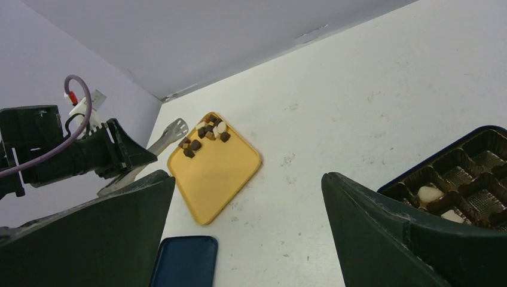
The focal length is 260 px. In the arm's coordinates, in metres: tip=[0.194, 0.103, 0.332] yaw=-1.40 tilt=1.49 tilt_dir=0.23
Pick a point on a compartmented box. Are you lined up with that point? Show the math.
Compartmented box: pixel (465, 170)
Spot straight below the gripper: (376, 262)
Error right in the image ≈ 0.149 m
Error up in the image ≈ 0.106 m
Image right, in the arm's axes = (cos(yaw), sin(yaw)) = (cos(-1.40), sin(-1.40)) = (0.170, -0.985)
Image up, in the arm's axes = (-sin(yaw), cos(yaw)) = (0.985, 0.170)
Move = error right × image right + error up × image up = 0.149 × (0.170, -0.985) + 0.106 × (0.985, 0.170) = (0.130, -0.129) m
Goal = tip + move = (0.194, 0.103) + (0.130, -0.129) = (0.324, -0.026) m
Distance to move = √(0.130² + (-0.129)²) = 0.183 m
Lined up (within 0.02 m)? 0.183 ≥ 0.02, so no
